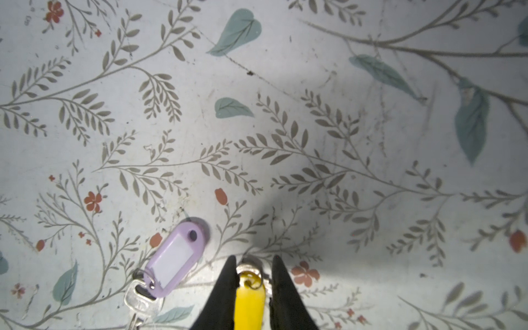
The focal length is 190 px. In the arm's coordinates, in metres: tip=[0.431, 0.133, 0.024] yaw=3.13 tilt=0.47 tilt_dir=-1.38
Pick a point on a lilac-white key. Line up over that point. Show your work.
Lilac-white key: at (180, 251)
Where the gripper would land: (259, 254)
Gap right in the image ≈ -0.046 m
Gap up in the image ≈ 0.001 m
Image right, in the arm's axes = (cos(yaw), sin(yaw)) = (cos(3.13), sin(3.13)) = (-1.000, 0.012)
Image up, in the arm's axes = (-sin(yaw), cos(yaw)) = (-0.012, -1.000)
Move = gap right × image right + gap up × image up = -0.046 × (-1.000, 0.012) + 0.001 × (-0.012, -1.000) = (0.046, -0.002) m
New position = tip + move = (0.431, 0.133) + (0.046, -0.002) = (0.477, 0.131) m
Length of the move = √(0.046² + (-0.002)²) = 0.046 m
Lined up to begin with (within 0.02 m)? 0.046 ≥ 0.02, so no
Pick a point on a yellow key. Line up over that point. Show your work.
Yellow key: at (250, 300)
Where the gripper would land: (259, 254)
Gap right in the image ≈ -0.005 m
Gap up in the image ≈ -0.022 m
Image right, in the arm's axes = (cos(yaw), sin(yaw)) = (cos(3.13), sin(3.13)) = (-1.000, 0.012)
Image up, in the arm's axes = (-sin(yaw), cos(yaw)) = (-0.012, -1.000)
Move = gap right × image right + gap up × image up = -0.005 × (-1.000, 0.012) + (-0.022) × (-0.012, -1.000) = (0.005, 0.022) m
New position = tip + move = (0.431, 0.133) + (0.005, 0.022) = (0.436, 0.155) m
Length of the move = √(0.005² + 0.022²) = 0.023 m
Lined up to begin with (within 0.02 m)? 0.023 ≥ 0.02, so no
